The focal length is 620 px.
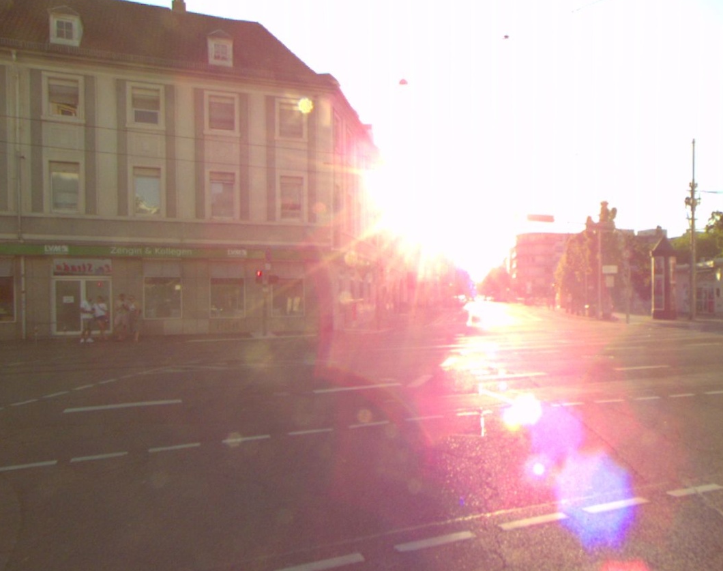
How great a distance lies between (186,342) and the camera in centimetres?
2466

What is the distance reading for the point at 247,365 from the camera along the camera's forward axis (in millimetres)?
15776

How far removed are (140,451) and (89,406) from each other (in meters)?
3.66

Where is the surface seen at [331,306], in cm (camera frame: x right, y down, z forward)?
(-105, 99, 2954)

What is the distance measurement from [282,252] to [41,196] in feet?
30.0

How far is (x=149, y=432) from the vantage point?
28.3 feet

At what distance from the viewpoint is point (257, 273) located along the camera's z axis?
94.5 ft

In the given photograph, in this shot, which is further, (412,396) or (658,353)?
(658,353)

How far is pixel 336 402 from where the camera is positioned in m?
10.0

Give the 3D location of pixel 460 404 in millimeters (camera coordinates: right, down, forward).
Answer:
(1559, 1810, 9243)

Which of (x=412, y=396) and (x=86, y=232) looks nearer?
(x=412, y=396)

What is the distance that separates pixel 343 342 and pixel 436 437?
1527cm

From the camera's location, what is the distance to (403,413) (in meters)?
8.73

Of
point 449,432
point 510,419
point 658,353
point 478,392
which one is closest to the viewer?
point 449,432

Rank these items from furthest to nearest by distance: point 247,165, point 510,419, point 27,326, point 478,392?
1. point 247,165
2. point 27,326
3. point 478,392
4. point 510,419

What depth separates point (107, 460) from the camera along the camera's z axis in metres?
7.28

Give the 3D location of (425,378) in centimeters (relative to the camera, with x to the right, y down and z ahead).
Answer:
(139, 185, 1234)

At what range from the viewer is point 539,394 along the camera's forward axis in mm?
9840

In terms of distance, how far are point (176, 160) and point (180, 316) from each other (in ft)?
21.5

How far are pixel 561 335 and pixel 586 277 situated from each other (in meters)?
39.0

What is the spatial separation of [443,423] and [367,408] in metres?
1.60

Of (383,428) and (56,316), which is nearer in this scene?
(383,428)

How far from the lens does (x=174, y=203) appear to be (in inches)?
1110
